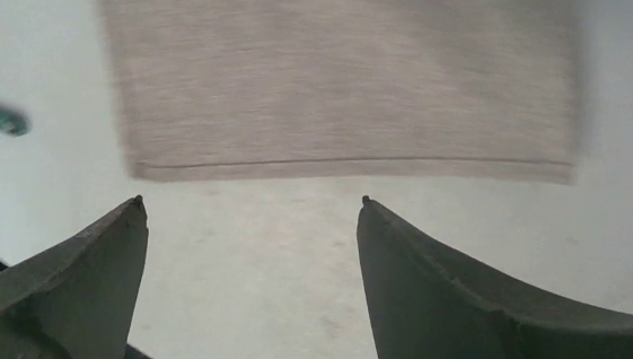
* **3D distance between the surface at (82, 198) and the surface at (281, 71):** 0.17 m
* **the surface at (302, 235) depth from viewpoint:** 0.30 m
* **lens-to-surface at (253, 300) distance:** 0.32 m
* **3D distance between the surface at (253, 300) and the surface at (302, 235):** 0.06 m
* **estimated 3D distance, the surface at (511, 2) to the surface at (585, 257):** 0.13 m
